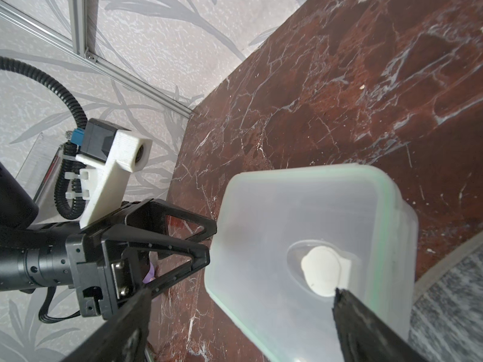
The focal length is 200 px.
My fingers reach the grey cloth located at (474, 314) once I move 139 mm right, 33 mm down and 15 mm forward.
